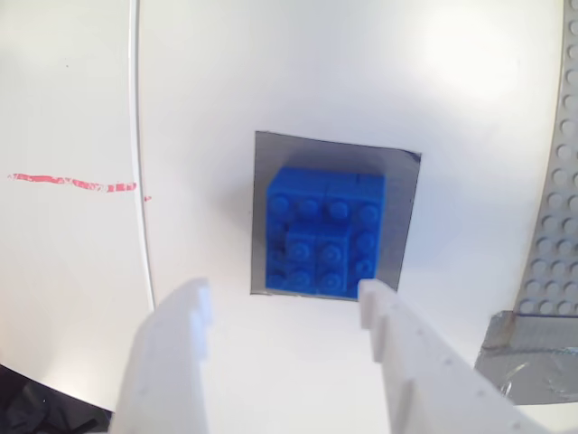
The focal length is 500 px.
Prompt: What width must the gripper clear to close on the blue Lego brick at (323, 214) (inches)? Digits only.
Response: 1.2

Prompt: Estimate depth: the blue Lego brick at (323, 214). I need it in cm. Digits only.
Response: 13.5

